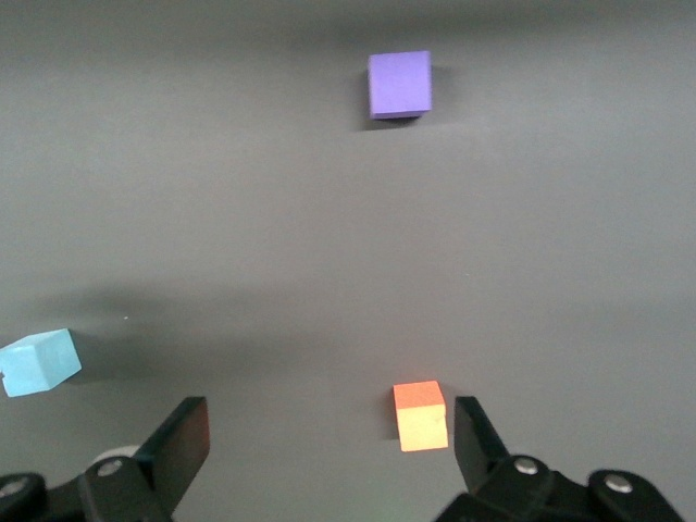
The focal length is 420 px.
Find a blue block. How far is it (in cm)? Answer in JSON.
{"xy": [41, 362], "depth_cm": 52.9}
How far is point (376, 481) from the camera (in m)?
0.627
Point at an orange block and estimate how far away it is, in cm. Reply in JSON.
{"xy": [420, 413], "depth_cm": 53.7}
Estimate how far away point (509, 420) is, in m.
0.602
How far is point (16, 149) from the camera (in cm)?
52.7
